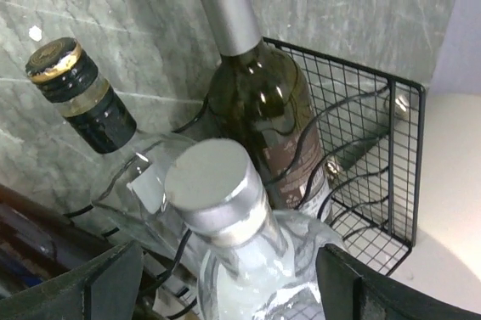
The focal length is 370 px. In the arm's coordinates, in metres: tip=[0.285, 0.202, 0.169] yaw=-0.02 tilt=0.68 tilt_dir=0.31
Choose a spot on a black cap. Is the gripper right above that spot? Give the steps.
Black cap: at (62, 71)
Going straight down, the gripper lands at: (228, 248)
Offset right in the image ≈ -0.024 m
Offset up in the image ≈ 0.053 m
Image right, in the arm's axes = (cos(yaw), sin(yaw)) = (cos(-0.02), sin(-0.02)) = (1.000, -0.020)
Image up, in the arm's axes = (-sin(yaw), cos(yaw)) = (0.020, 1.000)
Move = offset right · image right + offset up · image up = -0.024 · (1.000, -0.020) + 0.053 · (0.020, 1.000) = (-0.023, 0.053) m
Target = tip + move = (0.285, 0.202) + (-0.023, 0.053) = (0.262, 0.255) m
Length of the move = √((-0.023)² + 0.053²) = 0.058 m
Lined up (within 0.02 m)? 0.058 ≥ 0.02, so no
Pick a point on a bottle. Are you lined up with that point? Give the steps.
Bottle: at (259, 297)
Going straight down, the gripper lands at: (228, 248)
Offset right in the image ≈ 0.015 m
Offset up in the image ≈ -0.040 m
Image right, in the arm's axes = (cos(yaw), sin(yaw)) = (cos(-0.02), sin(-0.02)) = (1.000, -0.020)
Image up, in the arm's axes = (-sin(yaw), cos(yaw)) = (0.020, 1.000)
Move = offset right · image right + offset up · image up = 0.015 · (1.000, -0.020) + (-0.040) · (0.020, 1.000) = (0.014, -0.040) m
Target = tip + move = (0.285, 0.202) + (0.014, -0.040) = (0.299, 0.162) m
Length of the move = √(0.014² + (-0.040)²) = 0.042 m
Lined up (within 0.02 m)? 0.042 ≥ 0.02, so no
